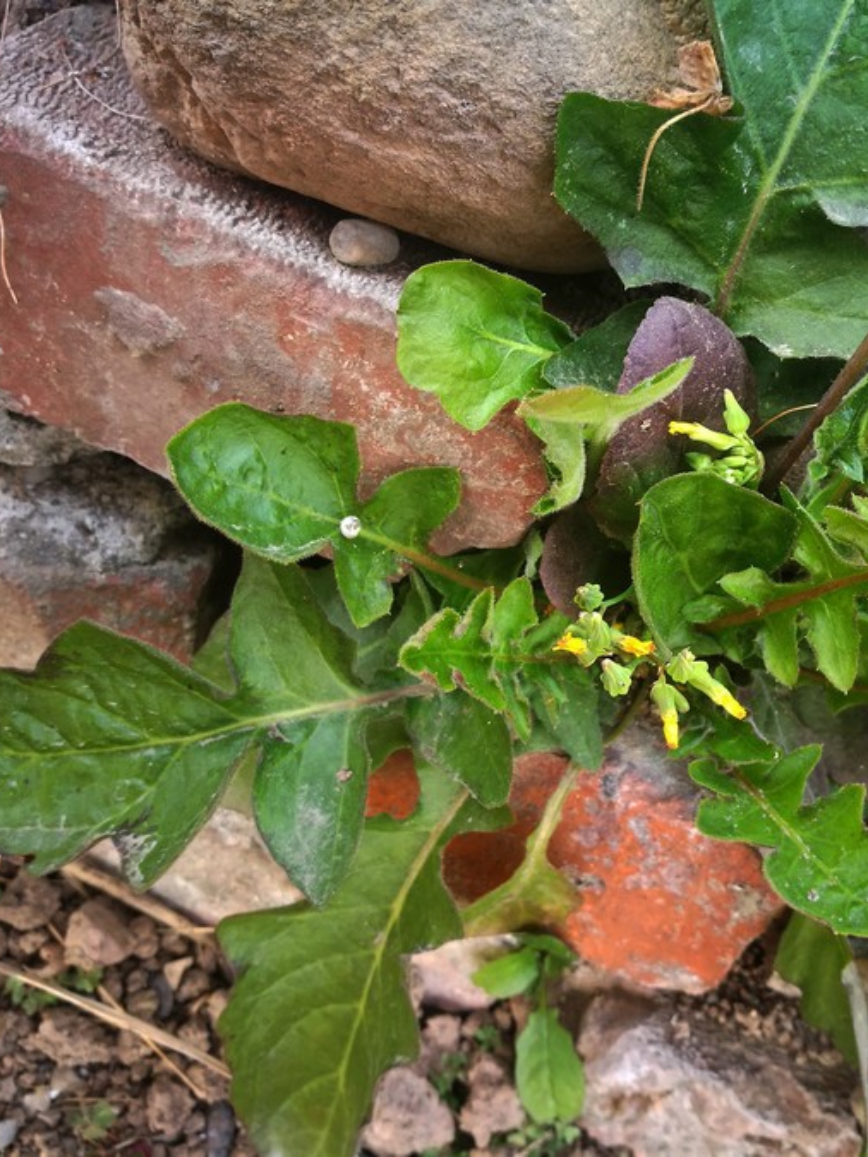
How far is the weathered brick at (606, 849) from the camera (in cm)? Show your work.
Opposite edges: (516, 761), (749, 945)
True size ≈ 7.3 cm
Size in pixels = √((749 − 516)² + (945 − 761)²) = 297 px
Focal length ≈ 1250 px
Distance = focal length × true size ÷ size in pixels = 1250 × 7.3 ÷ 297 = 30.7 cm
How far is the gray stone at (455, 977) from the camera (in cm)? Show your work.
Opposite edges: (415, 1000), (511, 937)
True size ≈ 3.3 cm
Size in pixels = √((511 − 415)² + (1000 − 937)²) = 115 px
Distance = focal length × true size ÷ size in pixels = 1250 × 3.3 ÷ 115 = 35.9 cm
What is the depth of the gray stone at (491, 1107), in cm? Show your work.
Opposite edges: (477, 1057), (518, 1129)
True size ≈ 2.3 cm
Size in pixels = √((518 − 477)² + (1129 − 1057)²) = 83 px
Distance = focal length × true size ÷ size in pixels = 1250 × 2.3 ÷ 83 = 34.6 cm
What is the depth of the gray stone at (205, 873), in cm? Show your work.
Opposite edges: (83, 859), (301, 897)
True size ≈ 6.2 cm
Size in pixels = √((301 − 83)² + (897 − 859)²) = 221 px
Distance = focal length × true size ÷ size in pixels = 1250 × 6.2 ÷ 221 = 35.1 cm
